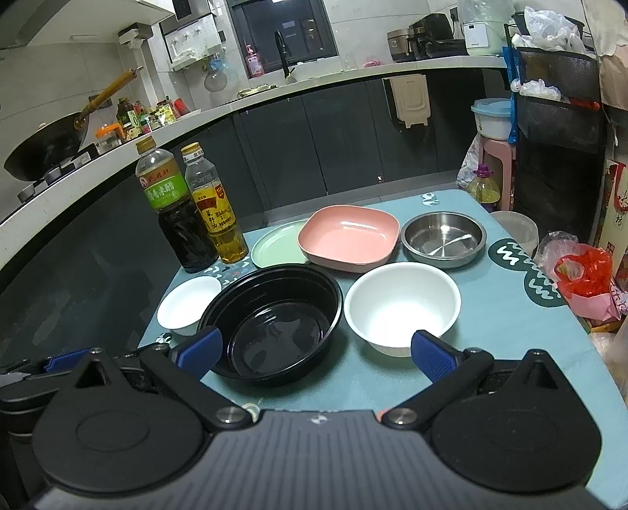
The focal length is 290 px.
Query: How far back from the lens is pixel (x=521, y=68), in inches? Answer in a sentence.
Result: From the viewpoint of this photo, pixel (x=521, y=68) is 21.1 inches away.
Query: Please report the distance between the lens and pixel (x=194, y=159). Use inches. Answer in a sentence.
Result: The estimated depth of pixel (x=194, y=159) from the camera is 15.2 inches.
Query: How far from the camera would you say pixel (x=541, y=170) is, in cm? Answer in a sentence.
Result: From the viewpoint of this photo, pixel (x=541, y=170) is 69.5 centimeters away.
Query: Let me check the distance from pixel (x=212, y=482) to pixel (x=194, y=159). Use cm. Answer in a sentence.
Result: Between pixel (x=212, y=482) and pixel (x=194, y=159), the distance is 42.8 centimeters.
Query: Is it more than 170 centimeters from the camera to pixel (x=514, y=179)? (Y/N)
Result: N
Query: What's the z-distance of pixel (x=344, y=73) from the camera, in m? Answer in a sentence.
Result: Along the camera's viewing axis, pixel (x=344, y=73) is 1.181 meters out.
